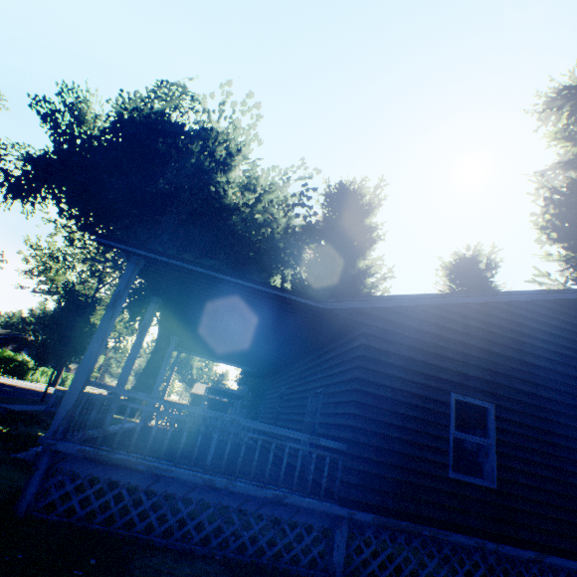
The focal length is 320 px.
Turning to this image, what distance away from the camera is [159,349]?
98.5 ft

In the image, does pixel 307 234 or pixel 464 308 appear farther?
pixel 307 234

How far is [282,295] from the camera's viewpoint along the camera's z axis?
20.2 ft

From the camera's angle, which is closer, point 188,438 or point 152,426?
point 188,438

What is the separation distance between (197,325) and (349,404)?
6022mm

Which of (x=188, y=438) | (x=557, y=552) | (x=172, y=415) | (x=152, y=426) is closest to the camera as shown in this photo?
(x=172, y=415)

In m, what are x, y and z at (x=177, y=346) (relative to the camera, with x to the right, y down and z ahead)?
(-5.54, 2.90, 15.75)

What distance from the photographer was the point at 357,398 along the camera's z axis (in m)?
6.29

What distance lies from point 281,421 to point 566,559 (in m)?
8.07

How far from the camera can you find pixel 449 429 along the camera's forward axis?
6.48 metres

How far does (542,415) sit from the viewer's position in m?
7.07

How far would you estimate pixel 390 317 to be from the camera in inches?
279

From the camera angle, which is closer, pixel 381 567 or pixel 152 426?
pixel 381 567

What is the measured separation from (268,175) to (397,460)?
2122 cm

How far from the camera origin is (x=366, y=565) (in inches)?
249

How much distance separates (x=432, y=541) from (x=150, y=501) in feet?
16.4

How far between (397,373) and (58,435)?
20.4 feet

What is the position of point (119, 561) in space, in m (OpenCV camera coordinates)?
(-2.22, 3.59, 4.10)

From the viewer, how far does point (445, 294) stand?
6883mm

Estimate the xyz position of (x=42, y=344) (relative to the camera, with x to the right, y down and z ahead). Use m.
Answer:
(-16.05, 3.66, 20.37)

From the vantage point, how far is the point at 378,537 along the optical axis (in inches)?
220

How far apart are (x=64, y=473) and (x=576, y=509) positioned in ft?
31.4

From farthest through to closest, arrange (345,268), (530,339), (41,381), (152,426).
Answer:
(41,381), (345,268), (152,426), (530,339)
